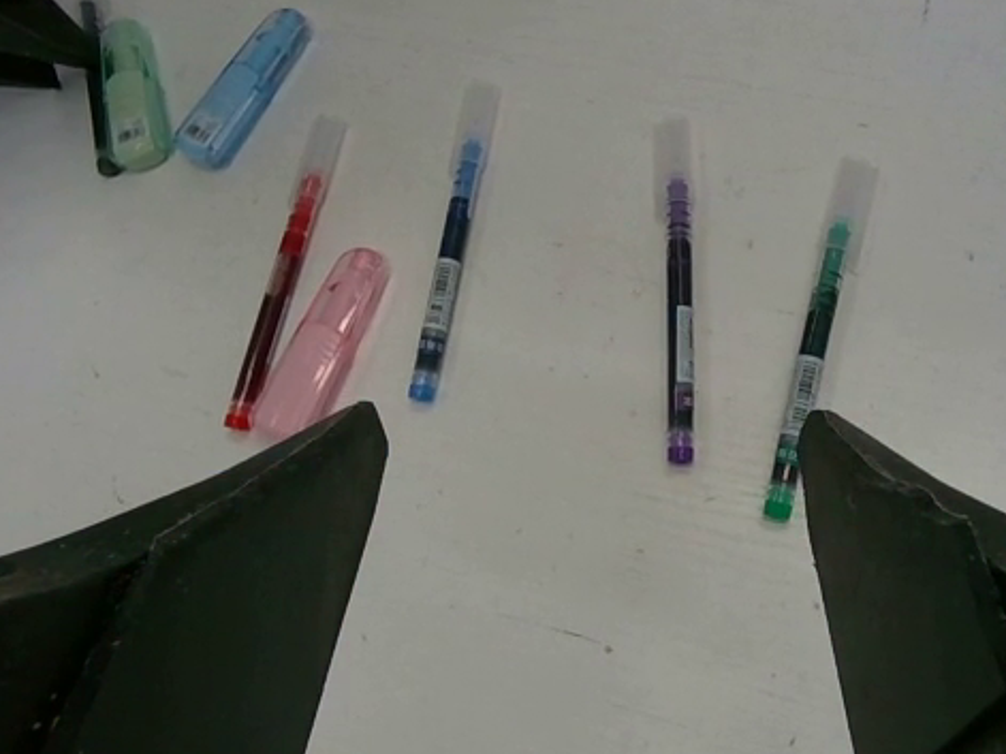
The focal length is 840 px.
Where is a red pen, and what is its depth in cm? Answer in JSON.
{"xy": [285, 293], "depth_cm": 35.2}
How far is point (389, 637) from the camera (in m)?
0.302
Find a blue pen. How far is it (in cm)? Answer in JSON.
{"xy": [447, 270], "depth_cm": 33.8}
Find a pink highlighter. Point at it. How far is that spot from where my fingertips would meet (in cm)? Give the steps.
Where the fingertips would meet: at (588, 430), depth ≈ 14.9 cm
Pink highlighter: at (327, 340), depth ≈ 33.2 cm
Ahead = object depth - fingertip depth = 33.2 - 14.9 = 18.3 cm
Right of the fingertips ≈ -11.2 cm
Down from the fingertips ≈ -1.5 cm
Distance = √(ahead² + right² + down²) = √(18.3² + (-11.2)² + (-1.5)²) = 21.5 cm
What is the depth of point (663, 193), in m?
0.341
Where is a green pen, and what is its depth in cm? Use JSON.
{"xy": [814, 344], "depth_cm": 30.6}
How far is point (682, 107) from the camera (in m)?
0.352
